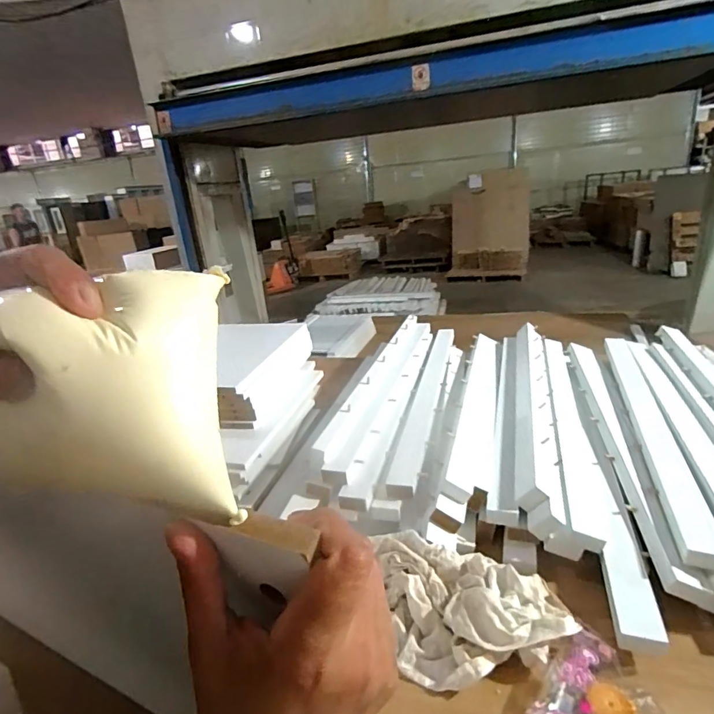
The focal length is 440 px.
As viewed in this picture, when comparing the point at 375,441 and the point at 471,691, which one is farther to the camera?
the point at 375,441

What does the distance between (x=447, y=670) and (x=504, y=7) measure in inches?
100.26

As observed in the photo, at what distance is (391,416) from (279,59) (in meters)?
2.220

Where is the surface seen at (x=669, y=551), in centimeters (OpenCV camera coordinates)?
(40.9, 25.6, 57.9)

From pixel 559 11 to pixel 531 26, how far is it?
13.1 centimetres

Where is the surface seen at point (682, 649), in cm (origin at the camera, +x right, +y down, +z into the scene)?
(38.2, 34.4, 51.9)

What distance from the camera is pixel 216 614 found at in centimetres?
18.7

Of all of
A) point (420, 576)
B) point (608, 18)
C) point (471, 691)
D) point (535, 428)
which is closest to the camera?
point (471, 691)

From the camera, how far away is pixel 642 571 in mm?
573

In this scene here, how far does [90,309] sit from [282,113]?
8.025 feet

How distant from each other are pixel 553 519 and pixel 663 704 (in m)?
0.214

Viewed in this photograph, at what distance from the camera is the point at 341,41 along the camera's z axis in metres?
2.267

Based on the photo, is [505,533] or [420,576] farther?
[505,533]

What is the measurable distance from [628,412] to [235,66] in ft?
8.454

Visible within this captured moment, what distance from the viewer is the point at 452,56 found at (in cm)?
203.9

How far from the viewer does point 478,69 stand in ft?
6.573

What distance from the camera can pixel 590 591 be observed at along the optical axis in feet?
1.932

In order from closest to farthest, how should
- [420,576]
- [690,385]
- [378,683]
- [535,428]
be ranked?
[378,683] → [420,576] → [535,428] → [690,385]

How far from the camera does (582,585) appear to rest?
599 millimetres

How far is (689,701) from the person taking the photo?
18.36 inches

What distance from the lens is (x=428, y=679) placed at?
0.516 metres

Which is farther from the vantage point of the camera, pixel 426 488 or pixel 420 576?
pixel 426 488

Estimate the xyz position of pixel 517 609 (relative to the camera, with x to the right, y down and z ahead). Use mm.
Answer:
(191, 300, 525)
